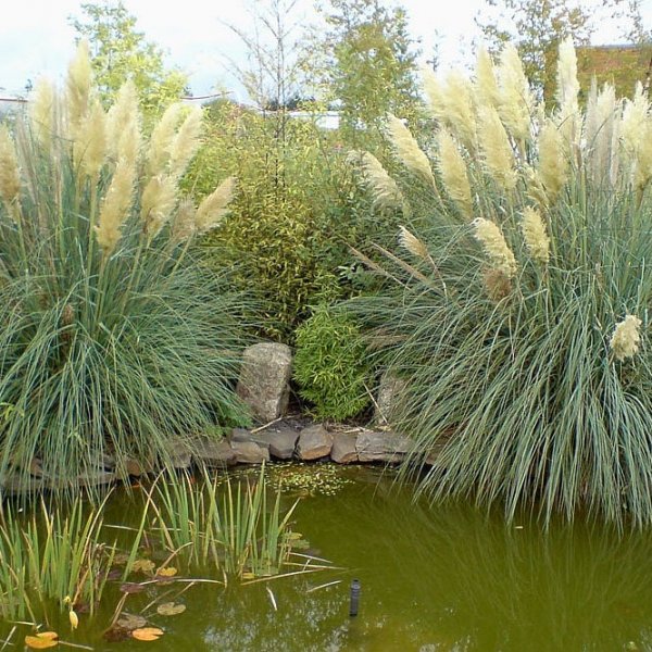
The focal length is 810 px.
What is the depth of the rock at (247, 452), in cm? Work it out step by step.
Edge pixels: (232, 452), (269, 453)
True size: about 21.2 cm
Size in pixels = sqrt((269 - 232)^2 + (453 - 452)^2) = 37 px
Depth = focal length * true size / size in pixels = 810 * 21.2 / 37 = 464.1 cm
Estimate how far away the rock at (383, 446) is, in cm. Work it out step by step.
Edge pixels: (355, 446), (411, 447)
True size: about 32.9 cm
Size in pixels = sqrt((411 - 355)^2 + (447 - 446)^2) = 56 px
Depth = focal length * true size / size in pixels = 810 * 32.9 / 56 = 475.9 cm
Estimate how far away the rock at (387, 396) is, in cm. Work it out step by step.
Edge pixels: (394, 375), (379, 425)
True size: about 32.3 cm
Size in pixels = sqrt((394 - 379)^2 + (425 - 375)^2) = 52 px
Depth = focal length * true size / size in pixels = 810 * 32.3 / 52 = 503.1 cm
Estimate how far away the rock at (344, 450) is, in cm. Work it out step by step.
Edge pixels: (343, 432), (343, 464)
True size: about 18.7 cm
Size in pixels = 464 - 432 = 32 px
Depth = focal length * true size / size in pixels = 810 * 18.7 / 32 = 473.3 cm
